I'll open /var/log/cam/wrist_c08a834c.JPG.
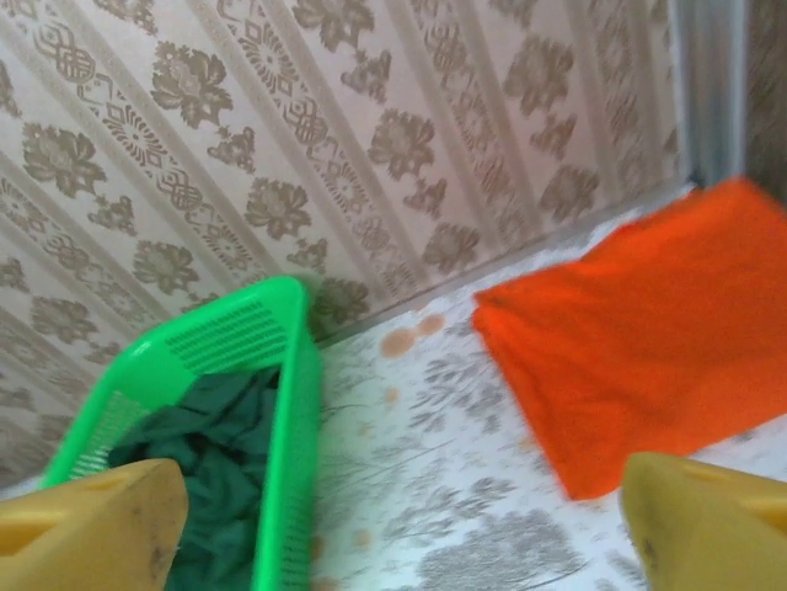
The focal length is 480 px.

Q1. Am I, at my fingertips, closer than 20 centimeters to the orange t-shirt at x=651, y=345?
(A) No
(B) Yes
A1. A

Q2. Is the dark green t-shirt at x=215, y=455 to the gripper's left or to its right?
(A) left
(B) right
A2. A

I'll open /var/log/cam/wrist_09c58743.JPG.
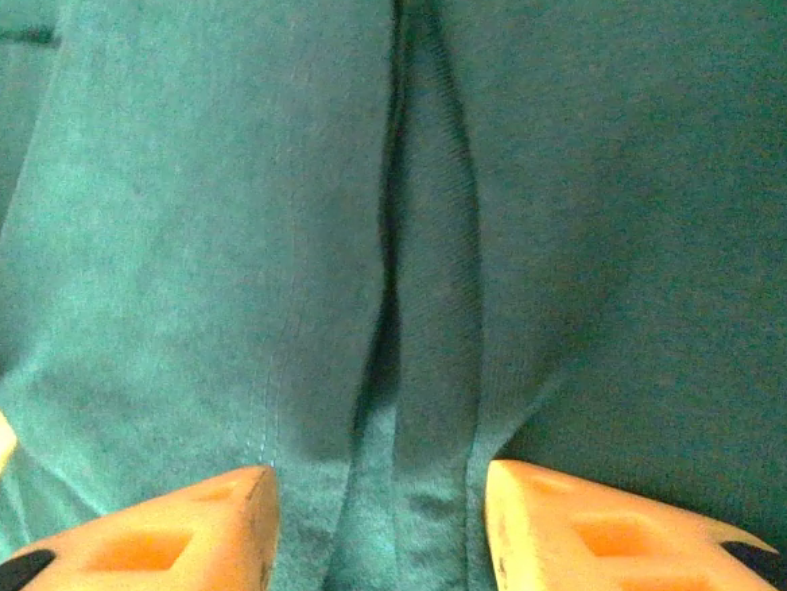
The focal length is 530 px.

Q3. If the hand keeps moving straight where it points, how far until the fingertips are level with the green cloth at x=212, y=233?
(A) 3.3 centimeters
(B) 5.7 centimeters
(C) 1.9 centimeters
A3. A

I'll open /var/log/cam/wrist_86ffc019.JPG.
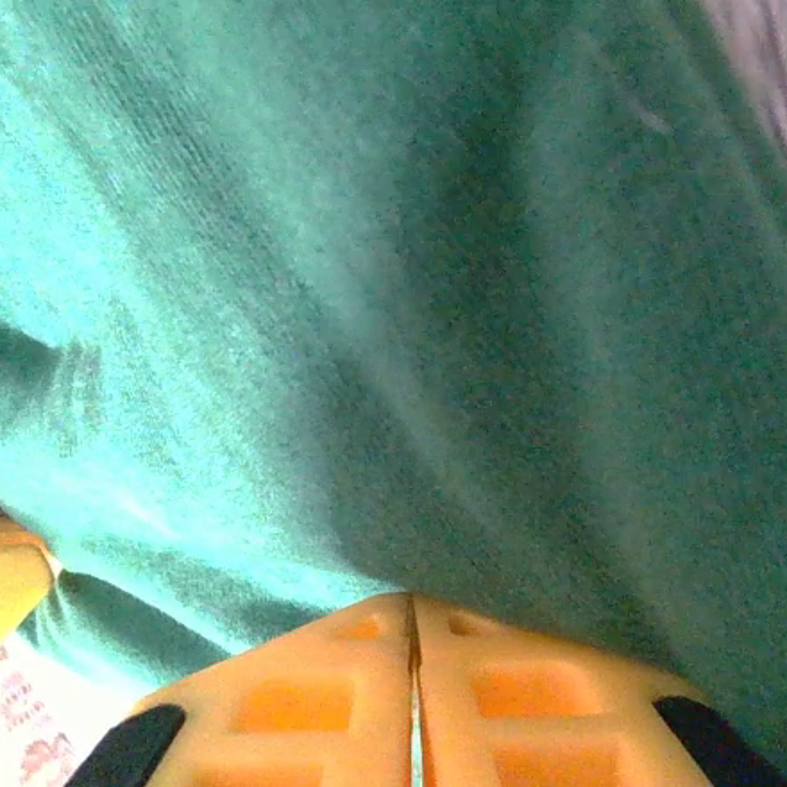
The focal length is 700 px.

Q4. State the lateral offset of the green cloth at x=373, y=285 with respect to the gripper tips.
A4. 0.5 centimeters left.

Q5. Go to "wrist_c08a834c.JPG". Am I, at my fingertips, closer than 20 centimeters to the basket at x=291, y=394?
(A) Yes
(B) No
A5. B

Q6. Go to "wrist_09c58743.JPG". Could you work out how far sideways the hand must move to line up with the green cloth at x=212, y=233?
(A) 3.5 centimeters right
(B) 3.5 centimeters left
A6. B

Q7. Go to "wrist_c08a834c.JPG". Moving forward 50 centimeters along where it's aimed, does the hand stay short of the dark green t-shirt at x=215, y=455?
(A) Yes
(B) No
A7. B

